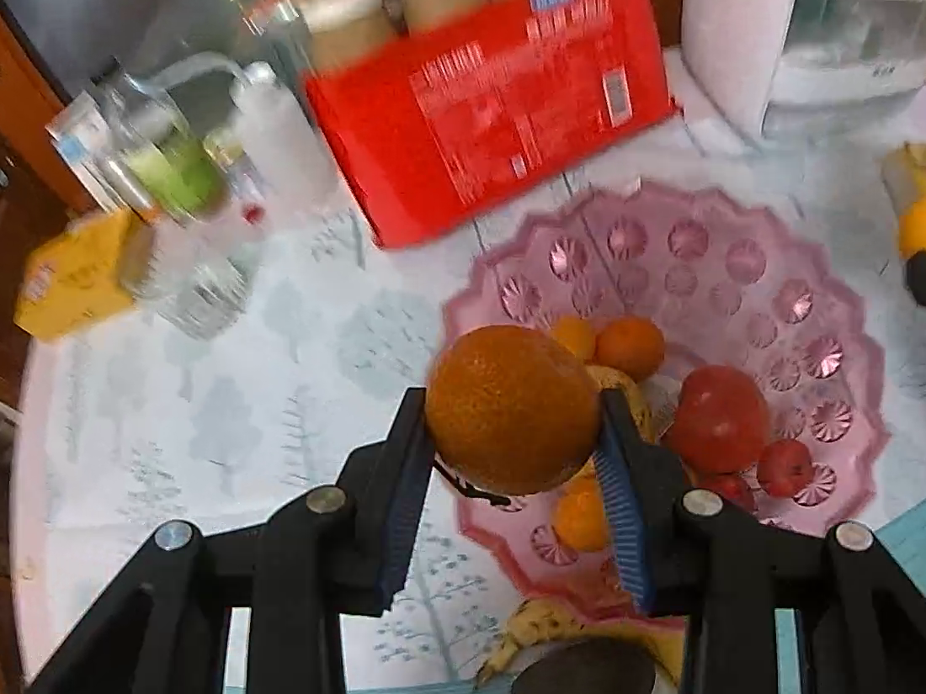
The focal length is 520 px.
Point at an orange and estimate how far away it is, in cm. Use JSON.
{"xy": [510, 404], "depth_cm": 10.1}
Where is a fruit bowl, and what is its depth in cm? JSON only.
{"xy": [735, 290], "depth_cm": 33.5}
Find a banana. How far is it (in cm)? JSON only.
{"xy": [539, 621], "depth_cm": 24.6}
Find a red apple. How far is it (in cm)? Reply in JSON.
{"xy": [786, 461], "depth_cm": 24.2}
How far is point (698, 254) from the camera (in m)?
0.343
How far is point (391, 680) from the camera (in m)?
0.251
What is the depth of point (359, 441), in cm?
34.1
